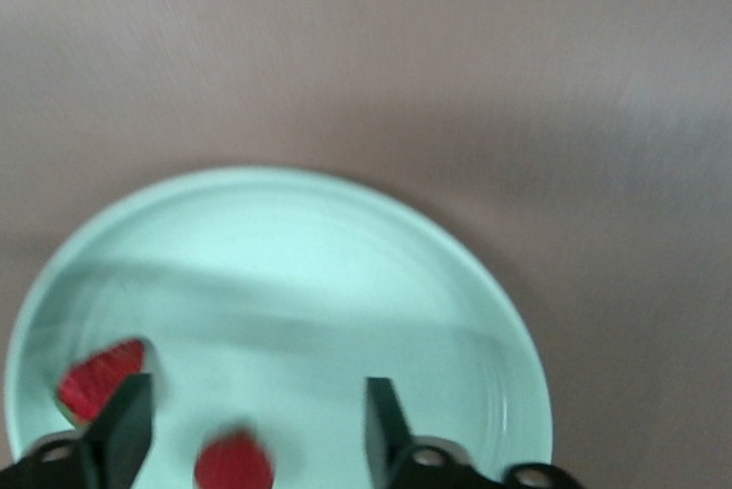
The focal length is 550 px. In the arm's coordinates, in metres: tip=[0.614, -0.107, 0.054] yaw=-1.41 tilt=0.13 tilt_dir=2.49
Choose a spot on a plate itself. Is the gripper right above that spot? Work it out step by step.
Plate itself: at (279, 285)
Going straight down, the gripper lands at: (278, 346)
Error right in the image ≈ 0.001 m
Error up in the image ≈ 0.025 m
Image right, in the arm's axes = (cos(yaw), sin(yaw)) = (cos(-1.41), sin(-1.41)) = (0.160, -0.987)
Image up, in the arm's axes = (-sin(yaw), cos(yaw)) = (0.987, 0.160)
Move = error right × image right + error up × image up = 0.001 × (0.160, -0.987) + 0.025 × (0.987, 0.160) = (0.025, 0.003) m
Goal = tip + move = (0.614, -0.107) + (0.025, 0.003) = (0.639, -0.104) m
Distance to move = √(0.025² + 0.003²) = 0.025 m
Lined up (within 0.02 m)? 0.025 ≥ 0.02, so no
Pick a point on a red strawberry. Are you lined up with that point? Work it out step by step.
Red strawberry: at (90, 384)
Going straight down, the gripper lands at: (278, 346)
Error right in the image ≈ -0.068 m
Error up in the image ≈ -0.006 m
Image right, in the arm's axes = (cos(yaw), sin(yaw)) = (cos(-1.41), sin(-1.41)) = (0.160, -0.987)
Image up, in the arm's axes = (-sin(yaw), cos(yaw)) = (0.987, 0.160)
Move = error right × image right + error up × image up = -0.068 × (0.160, -0.987) + (-0.006) × (0.987, 0.160) = (-0.017, 0.066) m
Goal = tip + move = (0.614, -0.107) + (-0.017, 0.066) = (0.597, -0.041) m
Distance to move = √((-0.017)² + 0.066²) = 0.068 m
Lined up (within 0.02 m)? 0.068 ≥ 0.02, so no
